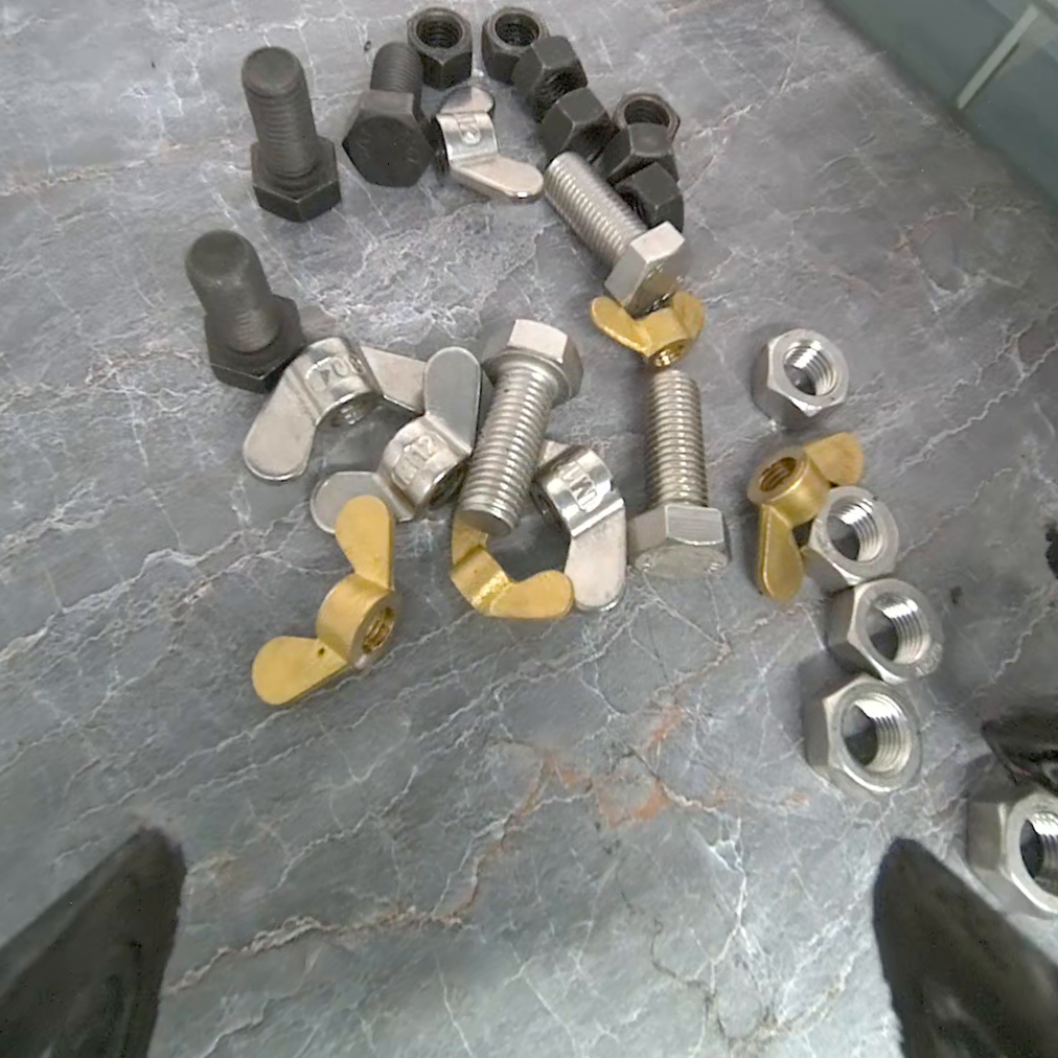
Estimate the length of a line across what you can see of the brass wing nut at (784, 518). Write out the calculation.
Physical span ≈ 4.1 cm
Opposite edges: (756, 570), (830, 435)
Apparent span = √((830 - 756)² + (570 - 435)²) = 154 px
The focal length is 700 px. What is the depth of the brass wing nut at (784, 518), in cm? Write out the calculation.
Depth = focal length × physical span / apparent span = 700 × 4.1 / 154 = 18.6 cm
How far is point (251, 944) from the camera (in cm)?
14.8
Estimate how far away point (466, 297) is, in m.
0.21
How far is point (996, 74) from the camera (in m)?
0.24
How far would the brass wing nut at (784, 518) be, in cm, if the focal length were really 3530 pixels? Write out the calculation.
Depth = focal length × physical span / apparent span = 3530 × 4.1 / 154 = 94.0 cm
